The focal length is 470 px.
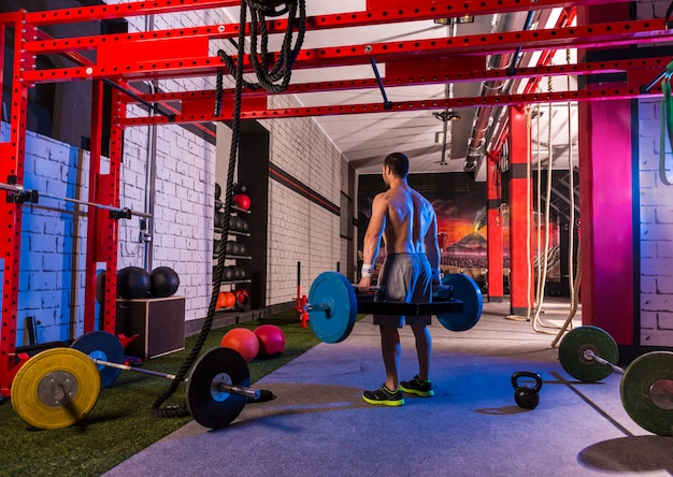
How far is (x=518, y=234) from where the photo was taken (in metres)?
8.48

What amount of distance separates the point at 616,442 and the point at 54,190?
12.7ft

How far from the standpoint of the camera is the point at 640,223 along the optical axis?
3686 millimetres

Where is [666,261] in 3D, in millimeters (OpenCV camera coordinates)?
(2526, 177, 3635)

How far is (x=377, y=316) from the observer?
2.80 metres

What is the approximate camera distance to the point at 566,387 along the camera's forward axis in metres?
3.19

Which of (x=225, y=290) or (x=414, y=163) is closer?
(x=225, y=290)

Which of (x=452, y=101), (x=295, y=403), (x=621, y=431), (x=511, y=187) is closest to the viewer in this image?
(x=621, y=431)

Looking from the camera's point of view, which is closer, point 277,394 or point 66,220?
point 277,394

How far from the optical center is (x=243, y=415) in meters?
2.50

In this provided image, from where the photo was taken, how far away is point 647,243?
366cm

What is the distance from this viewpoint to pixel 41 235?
3414mm

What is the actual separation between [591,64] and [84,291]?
4.00 m

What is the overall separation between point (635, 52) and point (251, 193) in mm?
5505

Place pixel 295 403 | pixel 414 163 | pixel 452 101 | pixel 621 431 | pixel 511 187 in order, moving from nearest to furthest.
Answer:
1. pixel 621 431
2. pixel 295 403
3. pixel 452 101
4. pixel 511 187
5. pixel 414 163

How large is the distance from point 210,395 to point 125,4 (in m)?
2.05

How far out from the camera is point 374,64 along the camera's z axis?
8.33ft

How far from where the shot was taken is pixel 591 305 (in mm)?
3816

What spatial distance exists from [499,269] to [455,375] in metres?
8.48

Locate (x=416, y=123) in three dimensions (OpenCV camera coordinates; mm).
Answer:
(1778, -2566, 10523)

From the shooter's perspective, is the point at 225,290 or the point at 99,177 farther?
the point at 225,290

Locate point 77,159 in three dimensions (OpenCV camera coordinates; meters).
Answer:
(-2.07, -0.63, 3.79)

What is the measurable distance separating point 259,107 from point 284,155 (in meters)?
4.97
